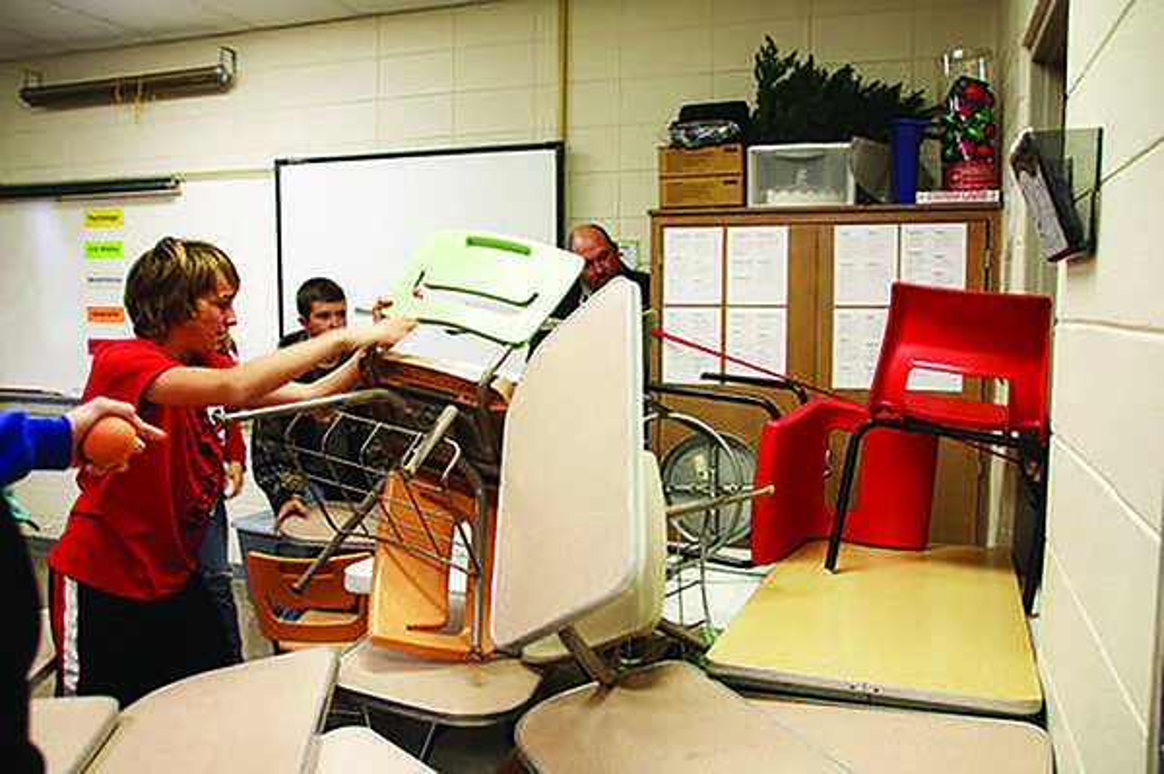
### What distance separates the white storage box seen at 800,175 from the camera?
3.51 m.

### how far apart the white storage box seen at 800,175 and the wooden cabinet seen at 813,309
0.42 m.

